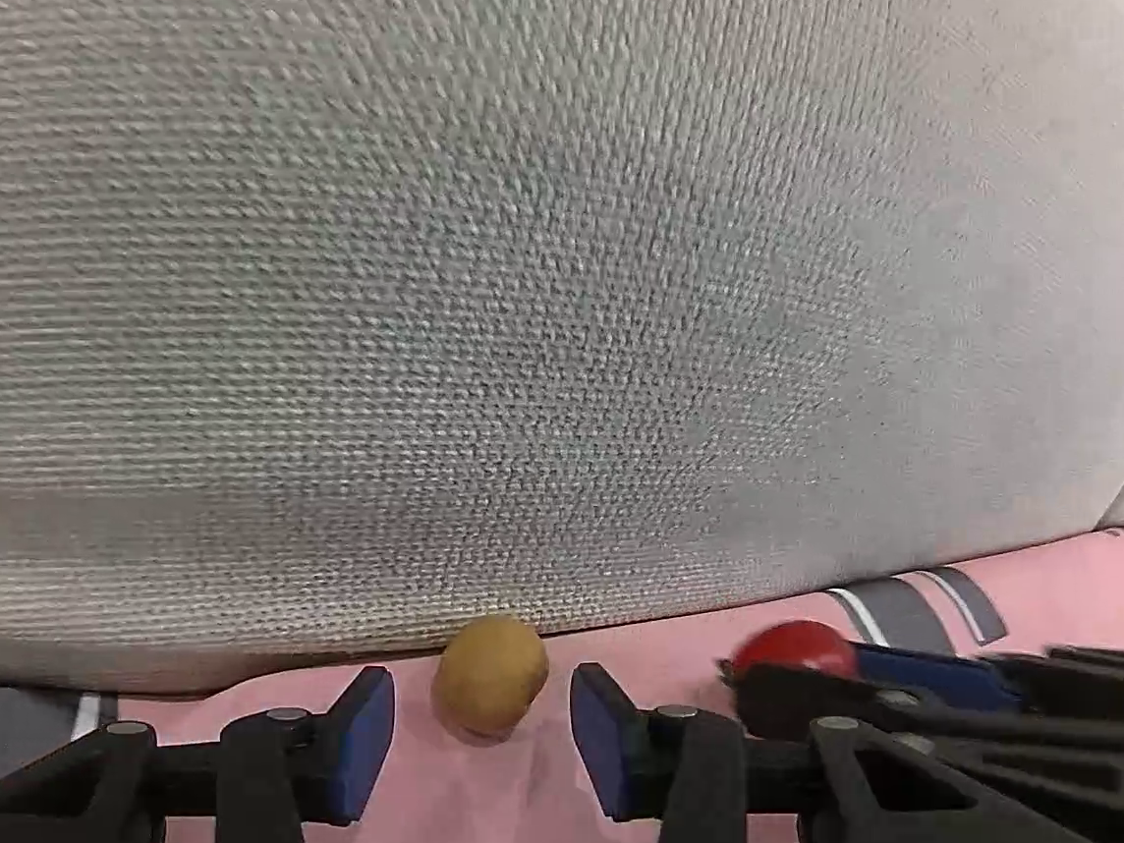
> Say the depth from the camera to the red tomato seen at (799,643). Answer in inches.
Roughly 6.4 inches.
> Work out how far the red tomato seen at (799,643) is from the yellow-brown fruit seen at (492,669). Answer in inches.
Roughly 2.9 inches.
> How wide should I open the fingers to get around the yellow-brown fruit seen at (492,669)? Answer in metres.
Roughly 0.023 metres.
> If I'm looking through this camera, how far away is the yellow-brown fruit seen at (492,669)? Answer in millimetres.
Roughly 164 millimetres.
